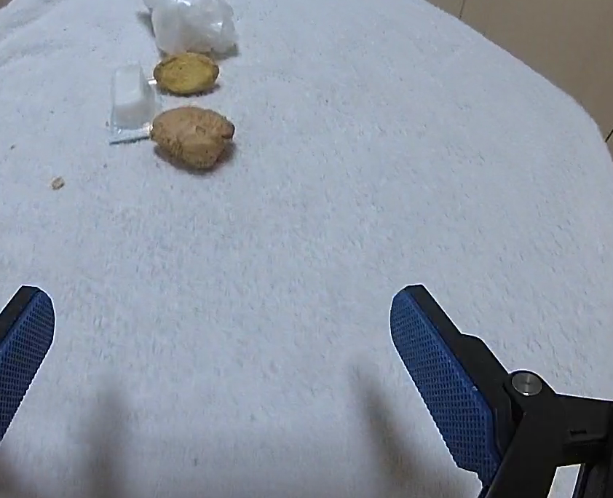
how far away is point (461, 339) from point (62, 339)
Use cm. 14.9
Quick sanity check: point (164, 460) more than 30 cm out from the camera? no
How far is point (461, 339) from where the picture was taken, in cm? 9.6
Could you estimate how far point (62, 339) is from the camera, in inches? 6.4
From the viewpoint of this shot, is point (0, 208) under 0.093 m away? no
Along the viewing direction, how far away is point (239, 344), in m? 0.168
